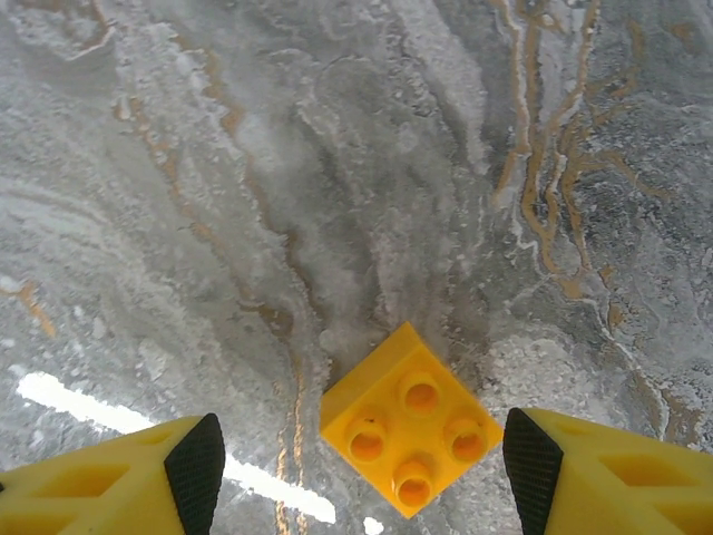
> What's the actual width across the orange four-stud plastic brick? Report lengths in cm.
3.2 cm
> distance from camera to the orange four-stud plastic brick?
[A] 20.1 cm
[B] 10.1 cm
B
